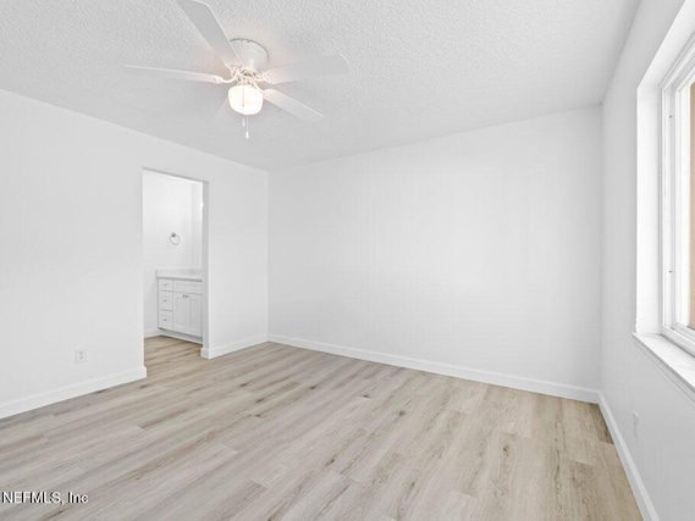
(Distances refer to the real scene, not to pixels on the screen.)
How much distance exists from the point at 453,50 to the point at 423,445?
7.70 ft

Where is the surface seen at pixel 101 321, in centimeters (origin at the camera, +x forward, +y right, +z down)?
(281, -218, 54)

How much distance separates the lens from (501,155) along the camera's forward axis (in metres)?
2.92

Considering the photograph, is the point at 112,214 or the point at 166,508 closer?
the point at 166,508

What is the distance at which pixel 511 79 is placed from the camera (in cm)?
217

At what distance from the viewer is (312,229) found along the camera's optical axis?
13.5ft

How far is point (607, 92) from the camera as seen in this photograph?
2.30m

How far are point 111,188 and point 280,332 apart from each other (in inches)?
99.5

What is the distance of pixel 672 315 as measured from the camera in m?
1.56

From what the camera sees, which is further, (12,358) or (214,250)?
(214,250)

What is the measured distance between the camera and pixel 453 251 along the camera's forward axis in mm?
3150

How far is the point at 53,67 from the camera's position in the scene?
199 centimetres

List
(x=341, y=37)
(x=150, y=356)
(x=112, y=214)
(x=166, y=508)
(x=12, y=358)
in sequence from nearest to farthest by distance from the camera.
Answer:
(x=166, y=508), (x=341, y=37), (x=12, y=358), (x=112, y=214), (x=150, y=356)

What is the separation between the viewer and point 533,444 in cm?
199

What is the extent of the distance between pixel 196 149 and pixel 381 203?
7.05 ft

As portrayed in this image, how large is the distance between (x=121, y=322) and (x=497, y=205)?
3626 mm

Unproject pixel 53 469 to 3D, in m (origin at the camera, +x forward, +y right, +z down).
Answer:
(1.71, -1.59, 1.13)

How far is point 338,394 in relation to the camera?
8.94ft

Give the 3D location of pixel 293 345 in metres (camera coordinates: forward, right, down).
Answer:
(4.21, -0.71, 1.13)

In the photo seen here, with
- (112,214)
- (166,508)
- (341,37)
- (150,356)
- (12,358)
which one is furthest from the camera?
(150,356)

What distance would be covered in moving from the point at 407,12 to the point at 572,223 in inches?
81.8

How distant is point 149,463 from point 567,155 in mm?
3626

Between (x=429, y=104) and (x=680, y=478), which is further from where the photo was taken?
(x=429, y=104)
